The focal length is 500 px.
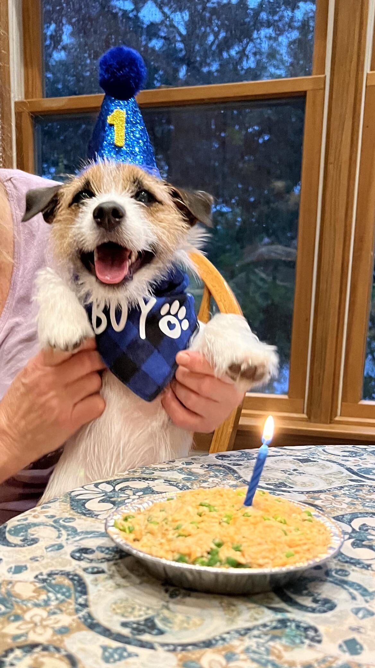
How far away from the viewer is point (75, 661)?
1.11 feet

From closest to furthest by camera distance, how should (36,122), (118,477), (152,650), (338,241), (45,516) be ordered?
(152,650) < (45,516) < (118,477) < (338,241) < (36,122)

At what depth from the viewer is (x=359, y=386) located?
163 centimetres

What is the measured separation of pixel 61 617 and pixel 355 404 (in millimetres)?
1402

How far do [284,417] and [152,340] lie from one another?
97 cm

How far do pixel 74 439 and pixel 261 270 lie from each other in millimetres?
1054

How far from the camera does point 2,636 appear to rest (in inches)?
14.2

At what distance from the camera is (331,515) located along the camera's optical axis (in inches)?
24.3

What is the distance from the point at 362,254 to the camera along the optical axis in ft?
5.13

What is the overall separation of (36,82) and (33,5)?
26cm

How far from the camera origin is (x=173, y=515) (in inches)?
19.1

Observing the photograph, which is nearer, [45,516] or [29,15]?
[45,516]

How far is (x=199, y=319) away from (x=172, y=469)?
0.46 metres

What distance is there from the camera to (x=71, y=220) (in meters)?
0.79

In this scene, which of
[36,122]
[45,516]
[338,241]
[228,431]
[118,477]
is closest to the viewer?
[45,516]

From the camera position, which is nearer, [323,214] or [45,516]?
[45,516]

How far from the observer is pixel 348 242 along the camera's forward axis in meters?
1.55

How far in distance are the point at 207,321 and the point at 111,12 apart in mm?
1299

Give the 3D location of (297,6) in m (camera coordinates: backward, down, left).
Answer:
(-1.58, -1.04, -0.35)

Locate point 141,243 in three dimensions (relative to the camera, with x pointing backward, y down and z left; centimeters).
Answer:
(-76, -14, 7)

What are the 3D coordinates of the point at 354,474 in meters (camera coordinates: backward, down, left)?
(-0.79, 0.22, -0.26)

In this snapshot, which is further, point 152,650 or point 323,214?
point 323,214

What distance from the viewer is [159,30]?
1.71m
